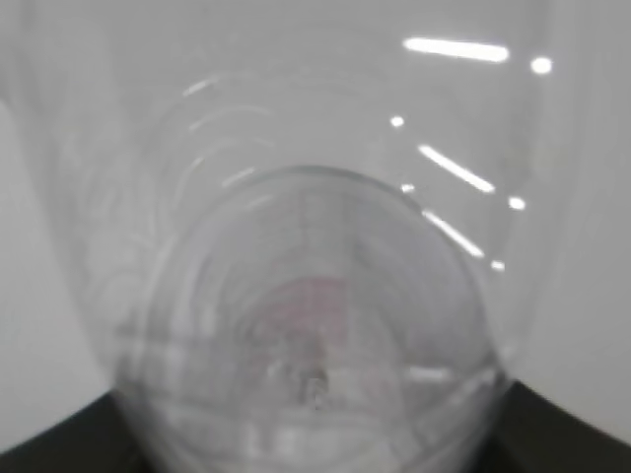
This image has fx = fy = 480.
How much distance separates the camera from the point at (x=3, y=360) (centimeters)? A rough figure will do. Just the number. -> 30
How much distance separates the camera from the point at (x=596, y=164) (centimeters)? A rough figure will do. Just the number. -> 32
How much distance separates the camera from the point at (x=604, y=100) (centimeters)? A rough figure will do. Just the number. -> 33
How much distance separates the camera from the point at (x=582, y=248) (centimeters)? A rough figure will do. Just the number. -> 32
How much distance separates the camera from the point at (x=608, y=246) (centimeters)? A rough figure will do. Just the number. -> 32
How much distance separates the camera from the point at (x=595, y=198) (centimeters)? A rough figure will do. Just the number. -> 32
